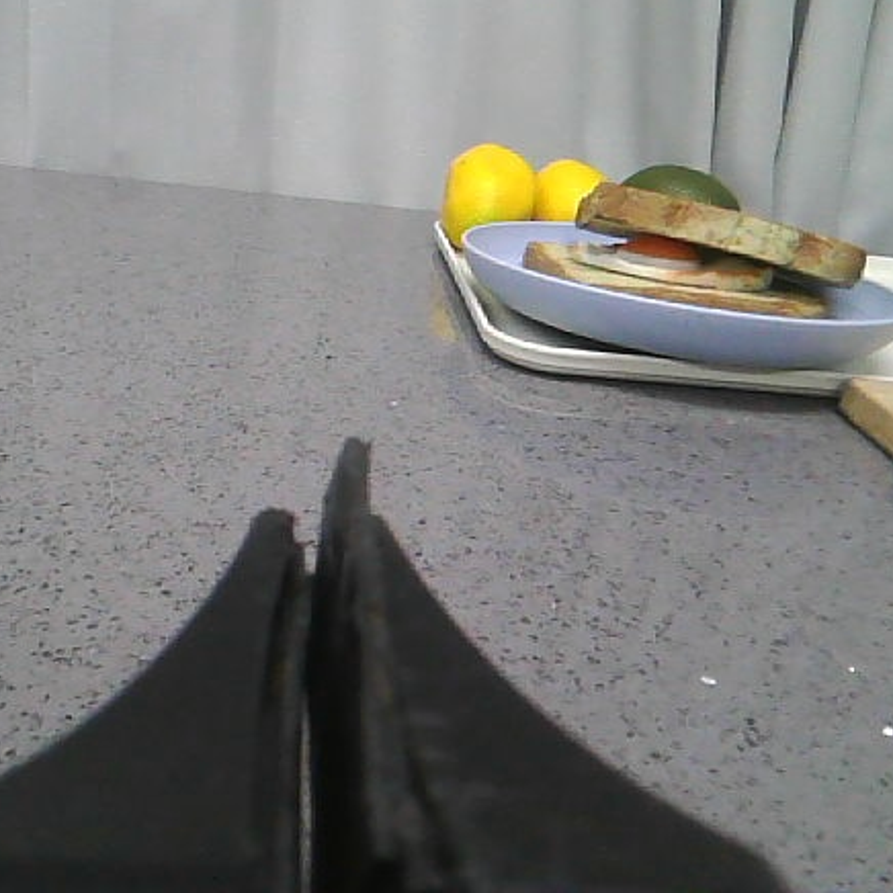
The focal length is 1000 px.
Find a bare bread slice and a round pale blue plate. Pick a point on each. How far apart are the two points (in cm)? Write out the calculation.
Bare bread slice: at (554, 259), depth ≈ 54.9 cm
Round pale blue plate: at (588, 314), depth ≈ 45.0 cm
Difference in the image plane ≈ 3.5 cm
Depth difference = 54.9 − 45.0 = 9.9 cm
Total distance = √(difference in the image plane² + depth difference²) = √(3.5² + 9.9²) = 10.5 cm
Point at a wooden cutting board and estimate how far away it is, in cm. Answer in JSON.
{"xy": [889, 410], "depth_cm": 42.1}
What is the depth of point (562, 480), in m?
0.37
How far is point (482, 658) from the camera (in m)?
0.09
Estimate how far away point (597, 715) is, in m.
0.25
